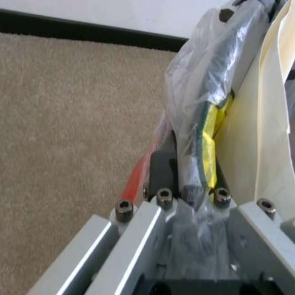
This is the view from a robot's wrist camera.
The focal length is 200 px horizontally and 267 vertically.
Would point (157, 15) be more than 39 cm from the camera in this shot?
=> yes
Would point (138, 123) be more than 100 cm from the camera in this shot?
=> no
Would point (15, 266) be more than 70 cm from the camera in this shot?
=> no
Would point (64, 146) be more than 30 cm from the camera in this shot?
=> yes
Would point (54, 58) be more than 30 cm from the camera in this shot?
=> yes
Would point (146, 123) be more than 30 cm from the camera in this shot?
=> yes
